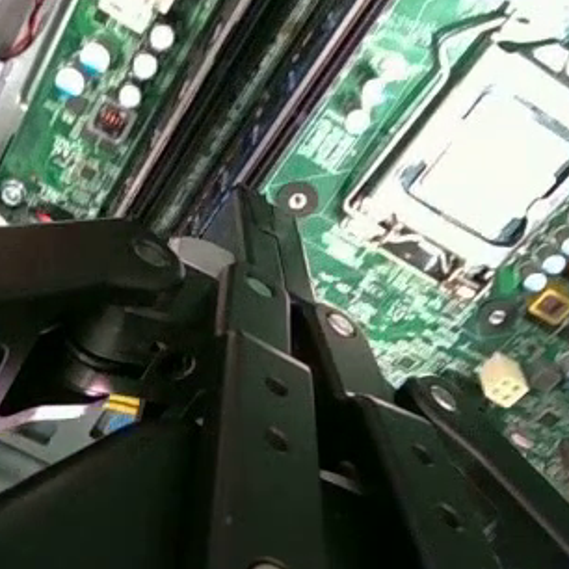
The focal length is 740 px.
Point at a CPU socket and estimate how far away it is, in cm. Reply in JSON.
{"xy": [469, 177], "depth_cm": 20.3}
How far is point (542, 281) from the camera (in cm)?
21.5
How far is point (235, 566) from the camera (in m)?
0.07
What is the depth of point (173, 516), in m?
0.08
